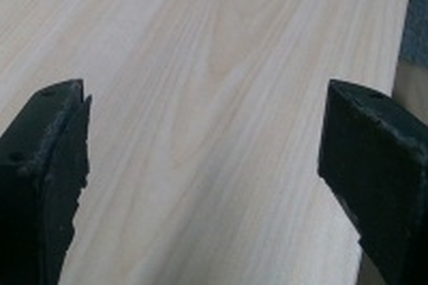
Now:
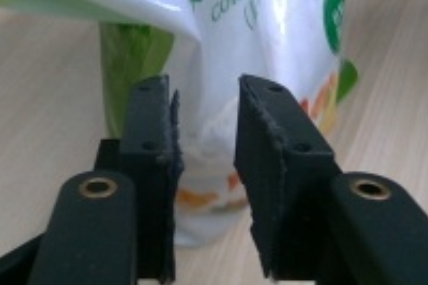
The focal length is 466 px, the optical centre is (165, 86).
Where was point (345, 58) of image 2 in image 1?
out of view
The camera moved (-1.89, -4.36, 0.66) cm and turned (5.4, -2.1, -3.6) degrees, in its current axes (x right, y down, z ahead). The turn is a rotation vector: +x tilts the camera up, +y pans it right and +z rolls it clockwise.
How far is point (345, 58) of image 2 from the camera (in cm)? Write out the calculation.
Match in image 1: out of view, so can't triangulate
Depth by eye ≈ 24.7 cm
